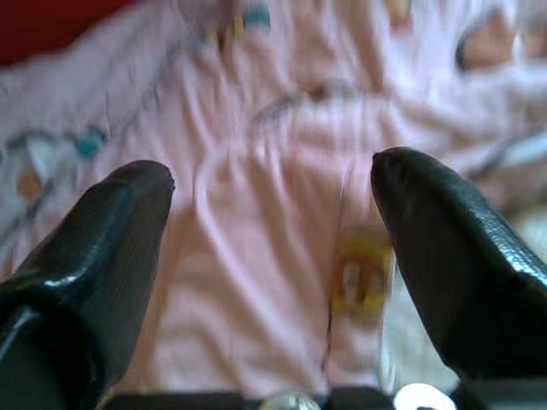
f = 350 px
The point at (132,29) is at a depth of 501 mm.
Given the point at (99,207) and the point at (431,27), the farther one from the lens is the point at (431,27).
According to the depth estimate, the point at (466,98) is 344 mm from the camera.
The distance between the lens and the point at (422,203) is 74 mm.
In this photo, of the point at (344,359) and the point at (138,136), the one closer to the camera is the point at (344,359).
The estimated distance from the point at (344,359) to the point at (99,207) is 252 mm.
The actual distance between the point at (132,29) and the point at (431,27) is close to 446 mm.
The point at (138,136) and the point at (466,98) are 379 mm apart.
